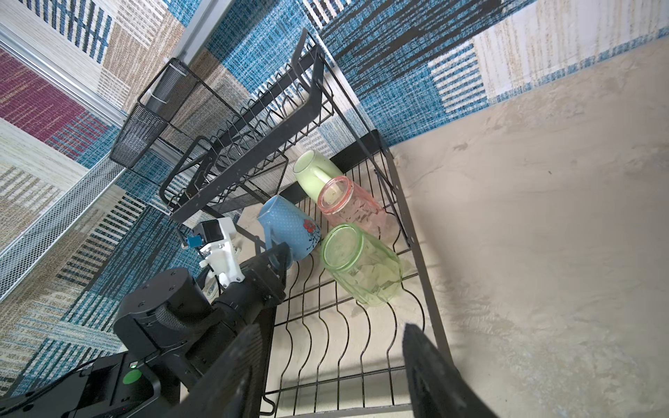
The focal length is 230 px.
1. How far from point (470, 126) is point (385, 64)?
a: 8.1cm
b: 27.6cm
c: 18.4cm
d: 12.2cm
c: 18.4cm
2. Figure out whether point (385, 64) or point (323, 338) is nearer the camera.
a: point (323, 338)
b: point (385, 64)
a: point (323, 338)
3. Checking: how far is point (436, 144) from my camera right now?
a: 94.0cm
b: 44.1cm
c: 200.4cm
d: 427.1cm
b: 44.1cm
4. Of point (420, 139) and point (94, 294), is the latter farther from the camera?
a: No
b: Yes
b: Yes
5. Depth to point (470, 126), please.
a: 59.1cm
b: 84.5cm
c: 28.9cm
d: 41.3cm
d: 41.3cm
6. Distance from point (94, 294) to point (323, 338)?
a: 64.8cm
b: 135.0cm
a: 64.8cm
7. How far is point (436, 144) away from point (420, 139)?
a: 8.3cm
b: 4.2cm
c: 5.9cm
b: 4.2cm
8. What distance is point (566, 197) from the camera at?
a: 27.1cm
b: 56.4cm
a: 27.1cm
